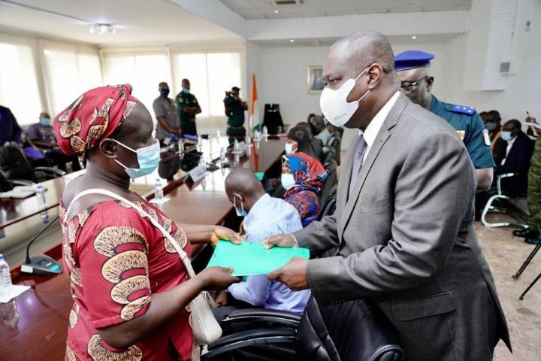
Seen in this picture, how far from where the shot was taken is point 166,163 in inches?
157

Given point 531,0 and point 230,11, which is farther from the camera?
point 230,11

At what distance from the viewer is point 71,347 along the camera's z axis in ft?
3.09

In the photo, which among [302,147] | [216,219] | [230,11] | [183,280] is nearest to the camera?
[183,280]

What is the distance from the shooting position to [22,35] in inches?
277

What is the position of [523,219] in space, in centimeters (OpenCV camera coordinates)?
(317, 49, 424)

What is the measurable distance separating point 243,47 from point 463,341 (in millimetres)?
8203

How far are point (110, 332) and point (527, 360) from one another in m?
2.40

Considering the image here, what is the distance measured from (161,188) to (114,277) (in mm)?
2163

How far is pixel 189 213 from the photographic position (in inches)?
91.3

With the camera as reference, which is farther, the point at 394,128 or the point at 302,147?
the point at 302,147

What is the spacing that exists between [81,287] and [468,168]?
1025mm

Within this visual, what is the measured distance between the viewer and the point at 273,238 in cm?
133

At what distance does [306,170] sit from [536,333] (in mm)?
1902

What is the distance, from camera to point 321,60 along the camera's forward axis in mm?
9344

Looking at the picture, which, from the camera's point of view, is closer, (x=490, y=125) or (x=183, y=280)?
(x=183, y=280)

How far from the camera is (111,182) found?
3.09 feet

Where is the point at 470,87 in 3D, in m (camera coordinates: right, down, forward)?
(3.85, -1.79, 6.52)

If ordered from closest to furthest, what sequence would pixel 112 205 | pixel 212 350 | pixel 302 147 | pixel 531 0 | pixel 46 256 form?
pixel 112 205
pixel 212 350
pixel 46 256
pixel 302 147
pixel 531 0

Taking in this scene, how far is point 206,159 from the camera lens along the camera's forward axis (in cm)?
436

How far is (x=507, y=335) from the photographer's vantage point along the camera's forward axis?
1.03 meters

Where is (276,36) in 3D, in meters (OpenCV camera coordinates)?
(0.13, -3.39, 7.99)

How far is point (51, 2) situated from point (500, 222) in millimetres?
6647
